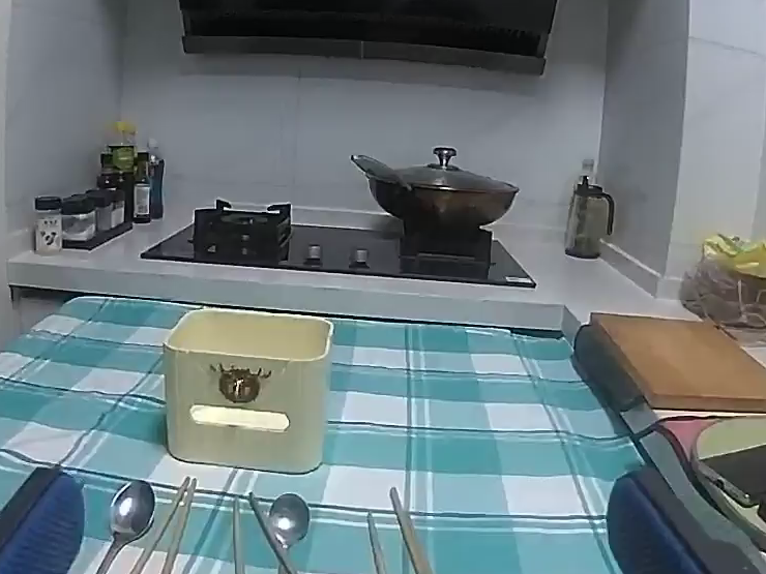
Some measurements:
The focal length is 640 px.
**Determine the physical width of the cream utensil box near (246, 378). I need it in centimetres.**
15.6 cm

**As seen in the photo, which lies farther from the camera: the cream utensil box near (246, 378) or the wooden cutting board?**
the wooden cutting board

